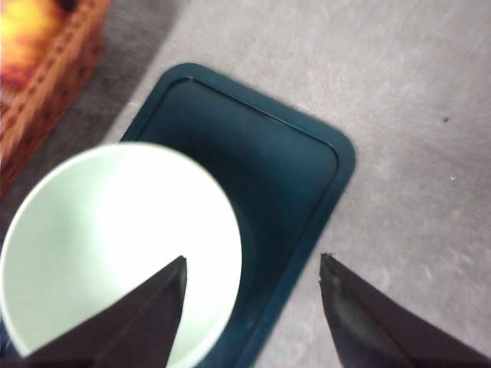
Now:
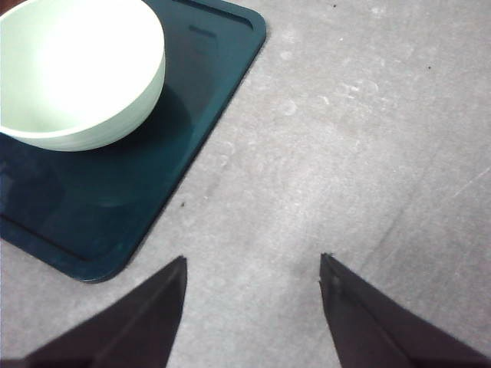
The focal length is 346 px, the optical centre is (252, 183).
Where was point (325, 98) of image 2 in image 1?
[426, 270]
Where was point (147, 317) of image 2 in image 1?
on the gripper
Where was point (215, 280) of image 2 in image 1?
out of view
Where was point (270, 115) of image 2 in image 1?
hidden
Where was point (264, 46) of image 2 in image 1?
[350, 181]
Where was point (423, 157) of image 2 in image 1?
out of view
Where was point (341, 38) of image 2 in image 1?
[453, 176]
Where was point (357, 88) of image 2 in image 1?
[469, 258]
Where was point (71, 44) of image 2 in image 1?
[117, 202]
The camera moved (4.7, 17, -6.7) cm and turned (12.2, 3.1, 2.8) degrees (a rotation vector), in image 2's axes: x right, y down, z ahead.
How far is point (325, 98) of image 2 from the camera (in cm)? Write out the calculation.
Same point in image 1: (426, 270)
Lens distortion: small
Without the rotation = (426, 270) rotated by (-12.2, -3.1, -2.8) degrees = (421, 341)
Shift in y = 341 - 98 = 243 px
Pixels from centre = 341 - 183 = 158 px
Depth = (focal length * move down - pixels from centre * move ahead) / shift = (346 * 17 - 158 * (-6.7)) / 243 = (5882 - (-1058.6)) / 243 = 6940.6 / 243 = 28.6 cm
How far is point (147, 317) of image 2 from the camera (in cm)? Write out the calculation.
Same point in image 1: it moves with the camera, so can't triangulate
Depth: about 8.7 cm
